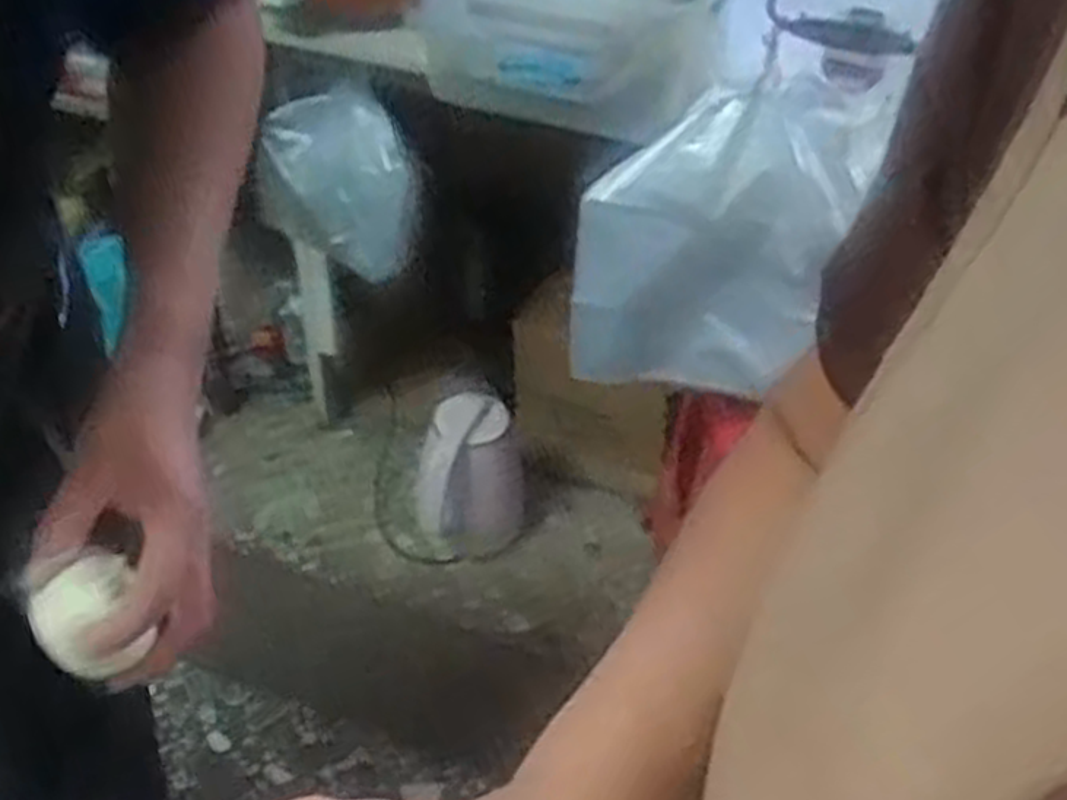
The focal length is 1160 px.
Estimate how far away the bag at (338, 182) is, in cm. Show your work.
Endpoints: (360, 84), (361, 279)
True size ≈ 25.0 cm
Apparent size = √((361 - 360)² + (279 - 84)²) = 195 px
Depth = focal length · true size / apparent size = 1160 · 25.0 / 195 = 148.7 cm
